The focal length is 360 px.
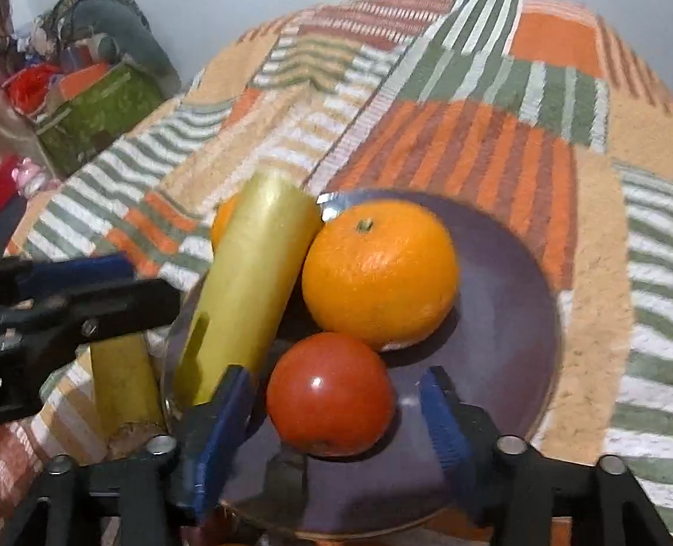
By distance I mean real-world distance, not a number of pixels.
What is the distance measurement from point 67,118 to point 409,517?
62.22 inches

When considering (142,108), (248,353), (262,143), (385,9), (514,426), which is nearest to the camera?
(514,426)

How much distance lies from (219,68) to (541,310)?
502 millimetres

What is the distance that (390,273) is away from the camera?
0.432 ft

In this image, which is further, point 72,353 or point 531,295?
point 531,295

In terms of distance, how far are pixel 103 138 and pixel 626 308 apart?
1275 mm

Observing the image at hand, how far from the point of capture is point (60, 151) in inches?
46.29

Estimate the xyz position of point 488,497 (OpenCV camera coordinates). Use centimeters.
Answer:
(3.1, 4.5, 5.9)

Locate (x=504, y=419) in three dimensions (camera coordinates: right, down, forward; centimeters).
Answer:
(6.2, 5.3, 11.6)

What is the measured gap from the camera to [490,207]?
205mm

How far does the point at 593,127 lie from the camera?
0.251 m

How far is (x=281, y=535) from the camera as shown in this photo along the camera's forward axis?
11.5 cm

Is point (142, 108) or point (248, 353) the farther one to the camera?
point (142, 108)

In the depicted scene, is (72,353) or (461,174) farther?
(461,174)

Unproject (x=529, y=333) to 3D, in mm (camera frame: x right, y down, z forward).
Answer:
(81, 24, 136)

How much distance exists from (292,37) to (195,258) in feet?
1.130

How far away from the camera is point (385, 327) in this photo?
0.134 m

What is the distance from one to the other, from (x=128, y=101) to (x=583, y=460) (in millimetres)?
1670

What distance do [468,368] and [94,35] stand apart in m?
1.685

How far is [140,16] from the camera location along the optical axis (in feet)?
3.495

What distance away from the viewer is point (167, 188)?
0.288 m

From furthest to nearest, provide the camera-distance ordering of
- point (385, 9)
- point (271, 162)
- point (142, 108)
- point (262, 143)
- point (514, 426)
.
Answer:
point (142, 108)
point (385, 9)
point (262, 143)
point (271, 162)
point (514, 426)

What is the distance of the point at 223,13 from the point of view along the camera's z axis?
1.078 meters
